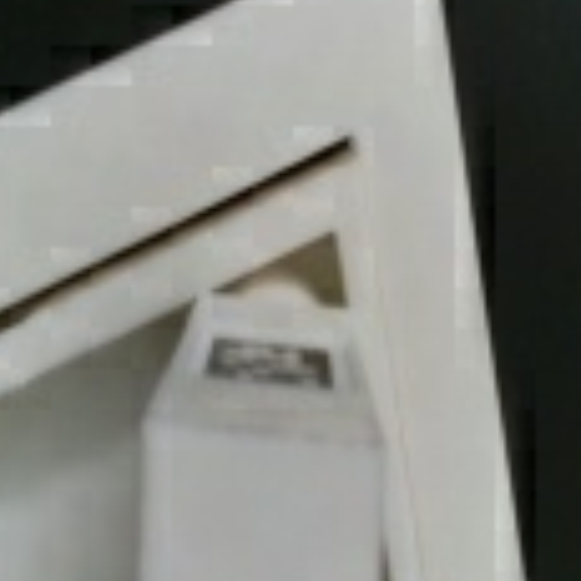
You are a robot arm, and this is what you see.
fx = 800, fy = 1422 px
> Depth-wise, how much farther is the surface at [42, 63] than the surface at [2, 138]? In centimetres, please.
Looks like 2.6 cm.
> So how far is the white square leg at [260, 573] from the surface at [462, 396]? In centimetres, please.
Roughly 7.4 cm.
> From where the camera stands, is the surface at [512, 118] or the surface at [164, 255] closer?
The surface at [164, 255] is nearer.
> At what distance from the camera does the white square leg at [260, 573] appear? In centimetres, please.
It's about 9.8 cm away.
